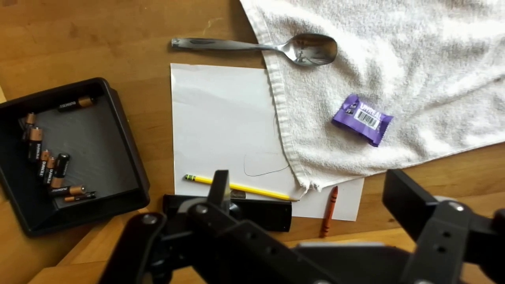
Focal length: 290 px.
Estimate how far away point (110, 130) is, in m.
0.395
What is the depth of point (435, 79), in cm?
37.1
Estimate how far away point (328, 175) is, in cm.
41.7
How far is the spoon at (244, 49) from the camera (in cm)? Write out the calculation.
Real size: about 18.1 cm
Edge pixels: (193, 49), (337, 49)
Size in pixels = 337 - 193 = 144 px
Distance from the camera = focal length * real size / size in pixels = 290 * 18.1 / 144 = 36.5 cm
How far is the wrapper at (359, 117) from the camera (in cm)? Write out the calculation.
Real size: about 6.7 cm
Edge pixels: (340, 106), (384, 132)
Size in pixels = sqrt((384 - 340)^2 + (132 - 106)^2) = 51 px
Distance from the camera = focal length * real size / size in pixels = 290 * 6.7 / 51 = 38.1 cm
